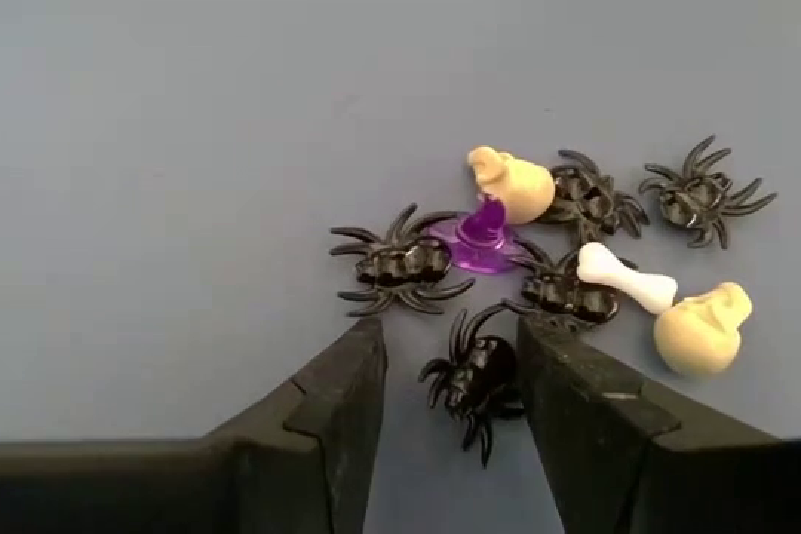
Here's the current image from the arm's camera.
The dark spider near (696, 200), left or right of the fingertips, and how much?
0.064 m to the right.
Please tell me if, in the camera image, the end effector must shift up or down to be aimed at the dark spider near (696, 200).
I'd say up.
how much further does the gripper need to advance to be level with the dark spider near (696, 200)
Something like 0.024 m.
